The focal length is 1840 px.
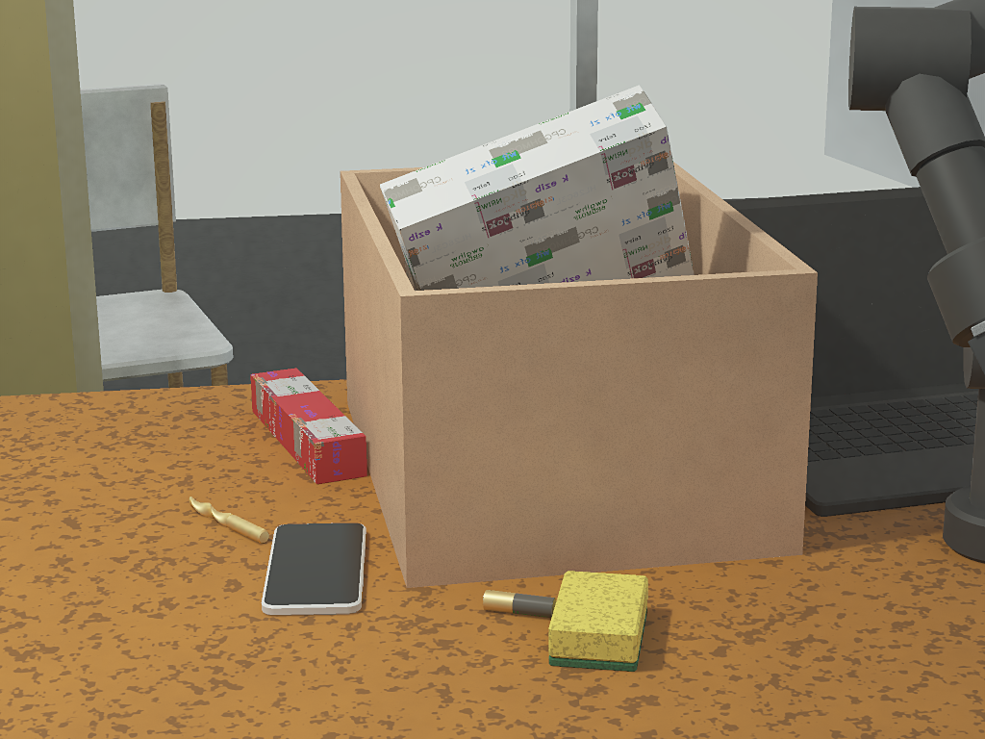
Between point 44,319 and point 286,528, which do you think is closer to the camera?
point 286,528

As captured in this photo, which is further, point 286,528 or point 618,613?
point 286,528

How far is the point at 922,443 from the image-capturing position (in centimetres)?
156.8

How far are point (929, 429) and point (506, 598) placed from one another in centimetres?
49.5

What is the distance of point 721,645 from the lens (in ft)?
4.09

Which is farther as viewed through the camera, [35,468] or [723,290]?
[35,468]

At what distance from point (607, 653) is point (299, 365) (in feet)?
11.00

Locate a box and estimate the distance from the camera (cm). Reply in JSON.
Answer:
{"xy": [548, 204], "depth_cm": 136.9}

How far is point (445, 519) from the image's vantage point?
4.337ft

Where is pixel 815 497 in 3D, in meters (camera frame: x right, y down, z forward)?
(0.255, 0.102, 1.458)

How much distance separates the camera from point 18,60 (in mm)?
2273

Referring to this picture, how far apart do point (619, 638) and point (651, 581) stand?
143 millimetres

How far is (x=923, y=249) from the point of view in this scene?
66.21 inches

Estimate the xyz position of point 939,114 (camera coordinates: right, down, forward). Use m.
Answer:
(0.270, -0.154, 1.113)

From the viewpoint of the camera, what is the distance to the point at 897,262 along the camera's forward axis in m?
1.68

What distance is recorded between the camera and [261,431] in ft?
5.38

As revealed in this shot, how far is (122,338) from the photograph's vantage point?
3214mm

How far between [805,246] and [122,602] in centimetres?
69.9
